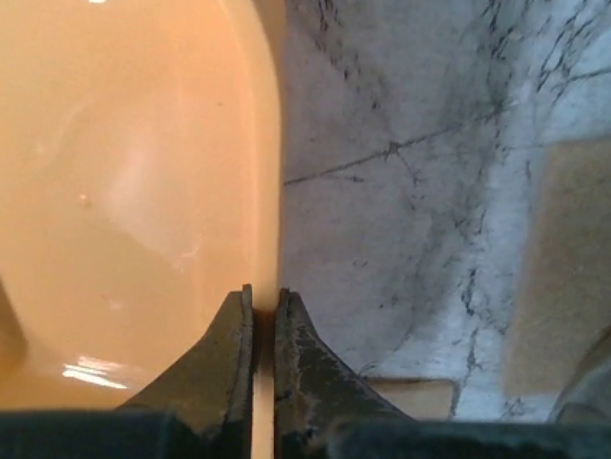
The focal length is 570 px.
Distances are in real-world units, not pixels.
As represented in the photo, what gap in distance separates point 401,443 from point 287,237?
0.202 metres

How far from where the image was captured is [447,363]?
28.9 centimetres

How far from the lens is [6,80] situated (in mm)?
181

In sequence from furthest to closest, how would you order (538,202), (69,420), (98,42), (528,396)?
1. (528,396)
2. (538,202)
3. (98,42)
4. (69,420)

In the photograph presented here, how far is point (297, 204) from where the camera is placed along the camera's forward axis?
22.2 centimetres

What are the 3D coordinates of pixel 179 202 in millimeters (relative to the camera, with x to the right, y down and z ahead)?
(-46, -10, 203)

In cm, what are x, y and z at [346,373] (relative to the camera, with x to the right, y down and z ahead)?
(0.7, 2.3, 9.2)

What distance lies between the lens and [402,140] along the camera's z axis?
0.205 metres

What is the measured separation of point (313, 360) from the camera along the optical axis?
97 millimetres

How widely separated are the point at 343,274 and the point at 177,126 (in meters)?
0.101

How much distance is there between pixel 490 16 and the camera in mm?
177

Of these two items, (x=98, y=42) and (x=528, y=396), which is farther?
(x=528, y=396)

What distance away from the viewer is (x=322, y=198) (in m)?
0.221

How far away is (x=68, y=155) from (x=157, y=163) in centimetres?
3.3

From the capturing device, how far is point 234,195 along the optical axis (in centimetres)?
19.8

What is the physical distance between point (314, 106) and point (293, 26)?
0.093 ft

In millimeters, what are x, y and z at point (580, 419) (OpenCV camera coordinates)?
(115, 79, 240)

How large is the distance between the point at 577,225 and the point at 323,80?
0.116 m

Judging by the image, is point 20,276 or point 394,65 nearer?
point 394,65

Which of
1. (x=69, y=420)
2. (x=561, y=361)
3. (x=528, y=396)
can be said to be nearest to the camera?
(x=69, y=420)

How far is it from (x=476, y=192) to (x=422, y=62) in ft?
0.193

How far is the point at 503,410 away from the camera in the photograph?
0.317 meters

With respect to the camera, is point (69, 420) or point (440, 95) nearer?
point (69, 420)
